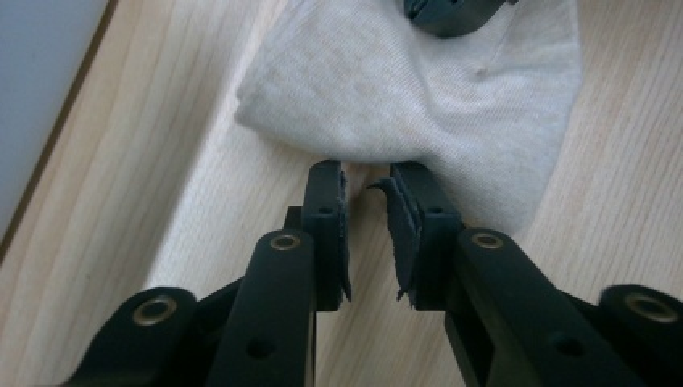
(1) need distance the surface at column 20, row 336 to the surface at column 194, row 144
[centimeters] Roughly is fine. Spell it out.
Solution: Eight centimetres
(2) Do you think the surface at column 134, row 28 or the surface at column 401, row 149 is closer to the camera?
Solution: The surface at column 401, row 149
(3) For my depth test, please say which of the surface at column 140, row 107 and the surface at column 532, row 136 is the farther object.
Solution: The surface at column 140, row 107
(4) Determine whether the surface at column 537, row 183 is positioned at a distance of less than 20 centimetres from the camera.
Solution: Yes
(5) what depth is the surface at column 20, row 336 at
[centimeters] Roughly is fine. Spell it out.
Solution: Eleven centimetres
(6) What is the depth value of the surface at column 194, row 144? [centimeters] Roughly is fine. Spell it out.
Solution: Eleven centimetres
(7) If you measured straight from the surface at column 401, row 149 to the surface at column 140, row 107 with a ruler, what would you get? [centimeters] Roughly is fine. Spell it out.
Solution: Nine centimetres
